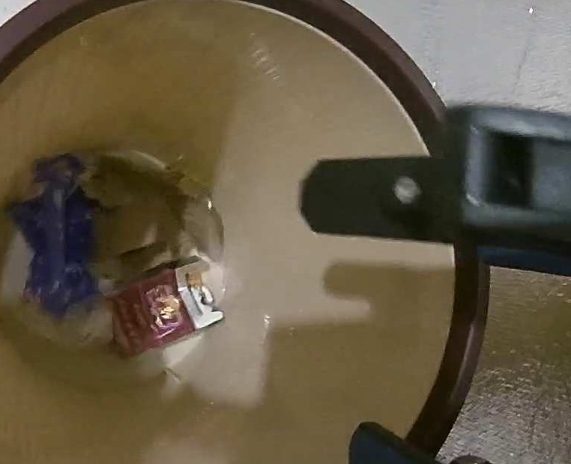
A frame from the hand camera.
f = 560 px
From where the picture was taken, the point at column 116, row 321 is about 39 cm away.
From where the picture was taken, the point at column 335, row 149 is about 30 cm away.
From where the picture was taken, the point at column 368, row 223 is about 13 cm away.
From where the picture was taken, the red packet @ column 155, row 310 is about 41 cm away.
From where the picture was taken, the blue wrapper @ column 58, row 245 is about 35 cm away.
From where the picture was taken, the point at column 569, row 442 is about 26 cm away.
